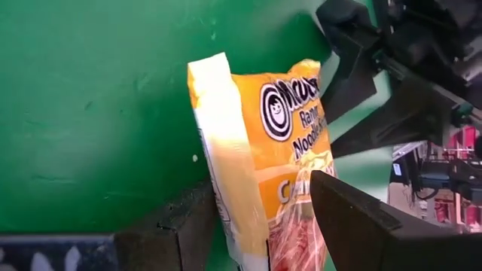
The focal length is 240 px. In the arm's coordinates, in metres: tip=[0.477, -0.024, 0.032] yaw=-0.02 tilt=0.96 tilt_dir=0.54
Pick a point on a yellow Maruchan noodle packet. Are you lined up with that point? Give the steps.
Yellow Maruchan noodle packet: at (260, 114)
Spot straight below the gripper: (265, 180)
Gap right in the picture ≈ -0.017 m
Gap up in the picture ≈ 0.027 m
Picture right, in the arm's axes = (cos(yaw), sin(yaw)) = (cos(-0.02), sin(-0.02)) = (1.000, -0.020)
Picture up, in the arm's axes = (-sin(yaw), cos(yaw)) = (0.020, 1.000)
Move = gap right × picture right + gap up × picture up = -0.017 × (1.000, -0.020) + 0.027 × (0.020, 1.000) = (-0.016, 0.027) m
New position = tip + move = (0.477, -0.024) + (-0.016, 0.027) = (0.461, 0.003) m
Length of the move = √((-0.016)² + 0.027²) = 0.031 m
Lined up (within 0.02 m)? 0.031 ≥ 0.02, so no
